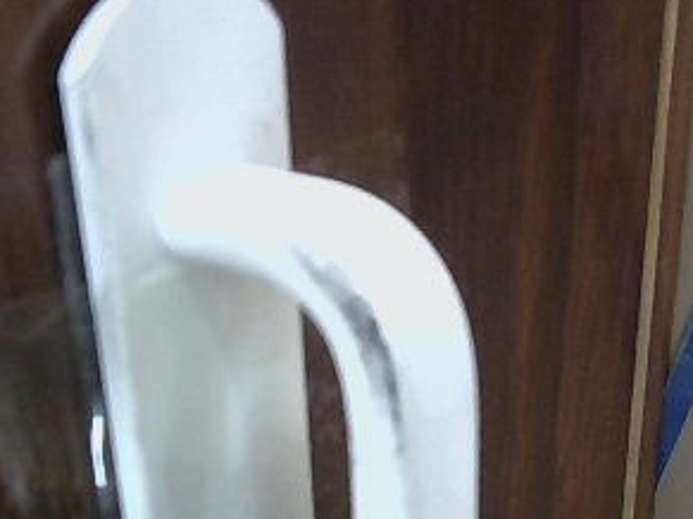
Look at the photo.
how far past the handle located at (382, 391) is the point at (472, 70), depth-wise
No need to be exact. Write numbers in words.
Seven centimetres.

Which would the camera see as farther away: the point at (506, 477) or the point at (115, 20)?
The point at (506, 477).

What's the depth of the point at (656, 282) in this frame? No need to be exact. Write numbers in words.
Twenty-five centimetres.

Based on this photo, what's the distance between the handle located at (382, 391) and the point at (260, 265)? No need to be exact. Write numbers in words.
Two centimetres.

